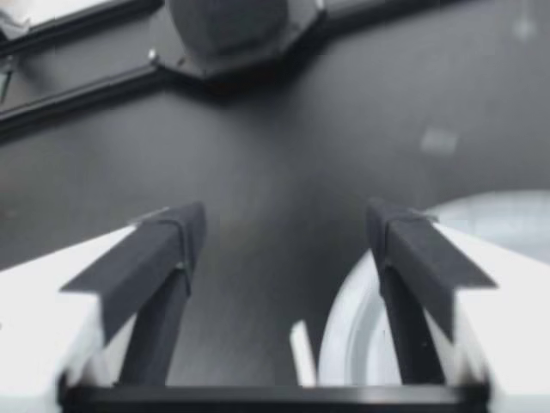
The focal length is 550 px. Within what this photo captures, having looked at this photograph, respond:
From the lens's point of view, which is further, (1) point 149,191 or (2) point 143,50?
(2) point 143,50

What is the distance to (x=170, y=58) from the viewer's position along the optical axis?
0.60m

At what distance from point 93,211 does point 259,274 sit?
19.2 centimetres

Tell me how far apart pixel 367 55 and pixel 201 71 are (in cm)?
17.2

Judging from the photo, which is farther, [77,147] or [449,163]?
[77,147]

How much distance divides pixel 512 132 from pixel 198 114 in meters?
0.30

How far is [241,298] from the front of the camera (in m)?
0.42

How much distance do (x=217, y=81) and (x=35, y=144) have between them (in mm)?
217

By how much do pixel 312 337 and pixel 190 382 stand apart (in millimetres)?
92

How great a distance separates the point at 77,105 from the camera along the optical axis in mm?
628

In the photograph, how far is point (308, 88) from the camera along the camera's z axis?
0.55 meters

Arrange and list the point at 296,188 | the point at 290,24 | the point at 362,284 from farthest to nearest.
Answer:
the point at 290,24 → the point at 296,188 → the point at 362,284

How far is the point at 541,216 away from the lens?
393 millimetres

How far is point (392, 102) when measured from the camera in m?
0.51

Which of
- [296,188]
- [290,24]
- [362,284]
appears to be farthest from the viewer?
[290,24]

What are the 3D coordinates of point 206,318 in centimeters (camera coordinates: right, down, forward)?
(-5.0, 7.9, 41.4)

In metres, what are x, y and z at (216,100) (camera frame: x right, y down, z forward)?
(-0.058, -0.119, 0.572)

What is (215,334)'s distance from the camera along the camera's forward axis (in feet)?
1.32

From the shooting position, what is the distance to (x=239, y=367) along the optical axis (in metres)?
0.38

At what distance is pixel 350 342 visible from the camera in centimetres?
36.1

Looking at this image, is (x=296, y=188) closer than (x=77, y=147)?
Yes

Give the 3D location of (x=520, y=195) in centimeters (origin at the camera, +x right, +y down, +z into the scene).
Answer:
(18.5, -1.4, 40.9)

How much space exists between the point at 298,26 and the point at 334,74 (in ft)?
0.23
